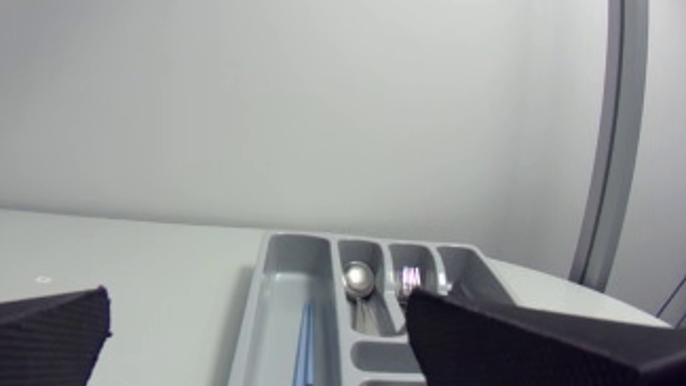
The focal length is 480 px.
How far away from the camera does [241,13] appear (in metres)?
0.722

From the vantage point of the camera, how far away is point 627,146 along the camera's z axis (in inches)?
25.10

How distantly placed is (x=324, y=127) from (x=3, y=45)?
0.582 meters

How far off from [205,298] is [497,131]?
1.986 ft

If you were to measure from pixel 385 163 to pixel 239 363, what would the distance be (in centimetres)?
54.3

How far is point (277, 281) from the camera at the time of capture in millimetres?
595

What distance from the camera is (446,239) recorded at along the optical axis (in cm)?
89.7

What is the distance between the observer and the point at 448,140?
848 millimetres

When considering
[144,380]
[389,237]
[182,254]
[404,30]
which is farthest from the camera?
[389,237]

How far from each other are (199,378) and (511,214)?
712 millimetres

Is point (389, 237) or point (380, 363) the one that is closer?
point (380, 363)

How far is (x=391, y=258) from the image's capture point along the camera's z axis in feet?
1.896

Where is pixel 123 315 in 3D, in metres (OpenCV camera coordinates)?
(-0.225, 0.131, 0.452)

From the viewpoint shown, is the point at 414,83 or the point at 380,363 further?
the point at 414,83

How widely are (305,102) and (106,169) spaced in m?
0.355

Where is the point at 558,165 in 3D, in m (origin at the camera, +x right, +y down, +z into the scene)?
(0.440, -0.052, 0.906)

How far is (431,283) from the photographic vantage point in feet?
1.892

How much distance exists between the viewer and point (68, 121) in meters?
0.704

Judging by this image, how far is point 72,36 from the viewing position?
26.39 inches

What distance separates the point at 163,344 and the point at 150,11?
1.762 ft

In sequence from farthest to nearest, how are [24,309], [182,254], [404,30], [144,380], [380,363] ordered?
[404,30]
[182,254]
[380,363]
[144,380]
[24,309]

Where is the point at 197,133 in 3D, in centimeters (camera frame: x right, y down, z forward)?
(-23.7, -9.7, 75.7)

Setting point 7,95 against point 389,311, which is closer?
point 389,311
